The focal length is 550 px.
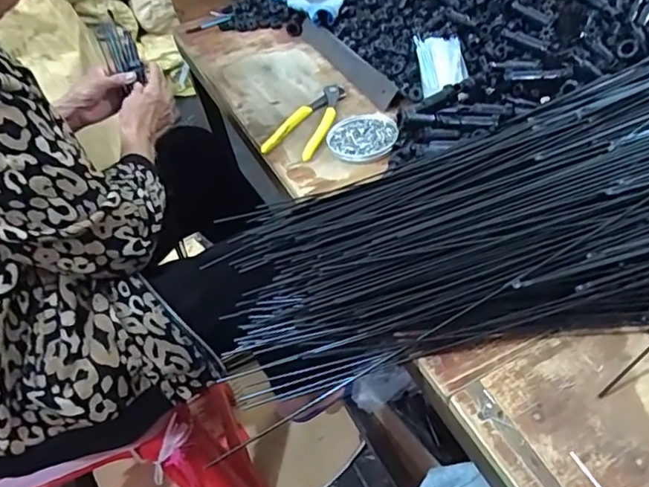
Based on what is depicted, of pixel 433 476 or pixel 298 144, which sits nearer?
pixel 433 476

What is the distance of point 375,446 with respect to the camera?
102.1 centimetres

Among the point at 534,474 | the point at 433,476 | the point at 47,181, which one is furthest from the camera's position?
the point at 47,181

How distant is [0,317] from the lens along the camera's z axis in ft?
2.071

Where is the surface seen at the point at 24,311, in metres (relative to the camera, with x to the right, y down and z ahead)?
(-0.339, 0.078, 0.658)

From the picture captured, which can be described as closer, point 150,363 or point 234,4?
point 150,363

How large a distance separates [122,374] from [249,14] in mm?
669

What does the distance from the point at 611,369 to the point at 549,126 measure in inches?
9.94

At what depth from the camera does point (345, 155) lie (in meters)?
0.675

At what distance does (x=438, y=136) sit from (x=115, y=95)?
0.582 meters

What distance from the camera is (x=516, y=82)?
2.139 ft

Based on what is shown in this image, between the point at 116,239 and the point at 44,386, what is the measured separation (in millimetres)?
184

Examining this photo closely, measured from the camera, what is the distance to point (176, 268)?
0.772m

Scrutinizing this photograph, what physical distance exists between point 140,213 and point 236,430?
686 millimetres

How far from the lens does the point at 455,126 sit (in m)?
0.657

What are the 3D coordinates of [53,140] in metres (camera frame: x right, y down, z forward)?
(-0.278, -0.107, 0.597)

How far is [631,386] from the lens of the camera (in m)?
0.403

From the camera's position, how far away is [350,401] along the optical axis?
3.419 feet

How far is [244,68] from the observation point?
2.950 feet

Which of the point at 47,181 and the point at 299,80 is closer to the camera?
the point at 47,181

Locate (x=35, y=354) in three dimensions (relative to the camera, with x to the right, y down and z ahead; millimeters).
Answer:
(-326, 126, 654)

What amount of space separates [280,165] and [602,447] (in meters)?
0.472

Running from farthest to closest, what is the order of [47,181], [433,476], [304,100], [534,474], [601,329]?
1. [304,100]
2. [47,181]
3. [433,476]
4. [601,329]
5. [534,474]
